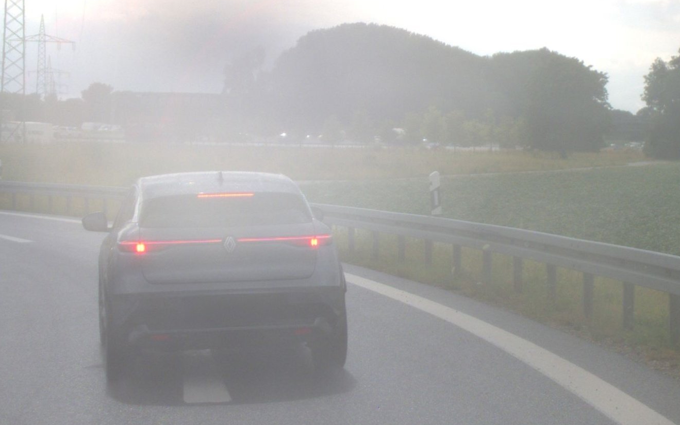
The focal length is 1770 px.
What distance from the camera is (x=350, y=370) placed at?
11.9 metres

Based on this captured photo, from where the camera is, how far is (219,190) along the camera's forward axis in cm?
1187

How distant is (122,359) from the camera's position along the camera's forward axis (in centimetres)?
1178

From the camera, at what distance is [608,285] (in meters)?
16.7

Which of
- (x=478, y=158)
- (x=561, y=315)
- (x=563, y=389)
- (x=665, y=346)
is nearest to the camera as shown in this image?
(x=563, y=389)

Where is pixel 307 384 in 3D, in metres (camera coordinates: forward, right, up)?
(11.91, -0.22, -1.15)

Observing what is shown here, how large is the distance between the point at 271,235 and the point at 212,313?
711mm

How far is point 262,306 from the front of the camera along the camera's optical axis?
11890 mm

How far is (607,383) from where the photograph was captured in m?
12.1

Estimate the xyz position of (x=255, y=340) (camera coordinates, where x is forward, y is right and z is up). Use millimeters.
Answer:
(11870, -567, -852)

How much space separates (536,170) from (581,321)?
622cm

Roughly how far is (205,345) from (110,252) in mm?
886

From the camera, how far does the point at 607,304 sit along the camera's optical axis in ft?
55.4

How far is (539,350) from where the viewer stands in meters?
14.1

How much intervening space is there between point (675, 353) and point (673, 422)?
12.7ft

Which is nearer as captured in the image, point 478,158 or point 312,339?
point 312,339

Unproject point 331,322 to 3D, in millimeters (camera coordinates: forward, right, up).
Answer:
(11995, -57, -744)

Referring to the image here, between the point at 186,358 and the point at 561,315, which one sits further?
the point at 561,315

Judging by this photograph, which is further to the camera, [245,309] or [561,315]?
[561,315]

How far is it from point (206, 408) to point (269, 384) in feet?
1.49

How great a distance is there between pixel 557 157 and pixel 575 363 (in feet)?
31.2

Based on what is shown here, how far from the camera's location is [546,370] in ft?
41.9

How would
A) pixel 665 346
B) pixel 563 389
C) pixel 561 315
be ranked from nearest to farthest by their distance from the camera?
pixel 563 389 → pixel 665 346 → pixel 561 315
